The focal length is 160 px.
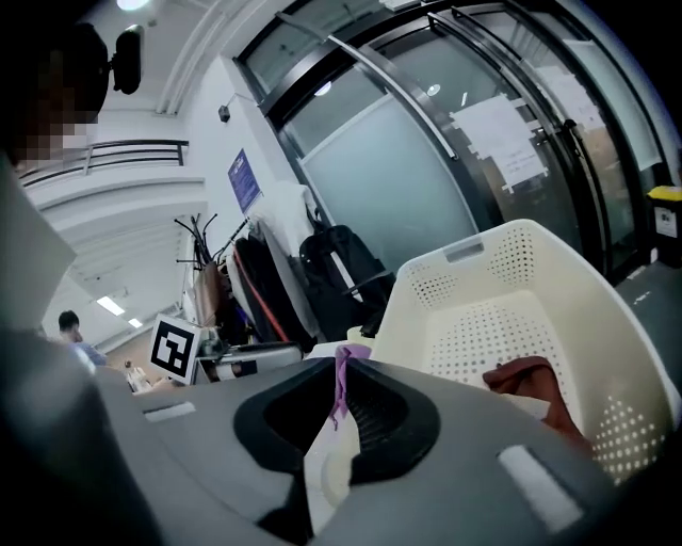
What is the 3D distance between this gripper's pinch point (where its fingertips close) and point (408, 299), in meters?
0.227

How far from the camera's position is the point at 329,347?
0.495m

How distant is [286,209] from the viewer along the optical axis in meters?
0.757

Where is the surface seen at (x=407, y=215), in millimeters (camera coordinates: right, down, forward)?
(438, -400, 976)

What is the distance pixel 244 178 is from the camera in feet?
3.371

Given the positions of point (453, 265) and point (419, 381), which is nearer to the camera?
point (419, 381)

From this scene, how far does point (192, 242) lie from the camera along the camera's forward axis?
2.787 feet

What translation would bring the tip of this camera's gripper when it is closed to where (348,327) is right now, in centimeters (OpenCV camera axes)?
(3.6, 12.3, 43.6)

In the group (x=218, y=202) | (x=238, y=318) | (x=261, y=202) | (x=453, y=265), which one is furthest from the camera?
(x=218, y=202)

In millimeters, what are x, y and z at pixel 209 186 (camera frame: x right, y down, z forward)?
(-1422, -987, 1326)

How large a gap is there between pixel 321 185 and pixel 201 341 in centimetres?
130.0

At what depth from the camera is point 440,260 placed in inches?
11.07

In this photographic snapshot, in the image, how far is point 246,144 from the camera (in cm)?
93.3

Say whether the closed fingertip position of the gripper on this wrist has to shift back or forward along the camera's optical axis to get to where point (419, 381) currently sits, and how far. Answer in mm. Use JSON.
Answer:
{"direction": "back", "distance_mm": 40}

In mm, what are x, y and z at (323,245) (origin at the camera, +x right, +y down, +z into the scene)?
(-77, -139, 707)

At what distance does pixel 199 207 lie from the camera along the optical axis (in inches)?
56.96

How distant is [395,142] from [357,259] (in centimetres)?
90.5

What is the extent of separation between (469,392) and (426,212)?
1.097m

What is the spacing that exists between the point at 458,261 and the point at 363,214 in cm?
93.6

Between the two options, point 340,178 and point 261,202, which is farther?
point 340,178

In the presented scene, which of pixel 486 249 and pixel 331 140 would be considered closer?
pixel 486 249

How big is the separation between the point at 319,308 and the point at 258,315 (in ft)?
1.292

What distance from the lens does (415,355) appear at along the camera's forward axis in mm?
245

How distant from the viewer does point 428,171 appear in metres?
0.825

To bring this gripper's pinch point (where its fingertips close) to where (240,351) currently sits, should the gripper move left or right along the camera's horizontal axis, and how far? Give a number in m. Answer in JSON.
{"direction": "left", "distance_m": 0.125}

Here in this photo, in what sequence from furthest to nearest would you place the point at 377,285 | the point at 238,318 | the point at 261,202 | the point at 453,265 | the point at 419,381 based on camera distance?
the point at 261,202 > the point at 238,318 > the point at 377,285 > the point at 453,265 > the point at 419,381

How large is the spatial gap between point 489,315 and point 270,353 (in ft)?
1.223
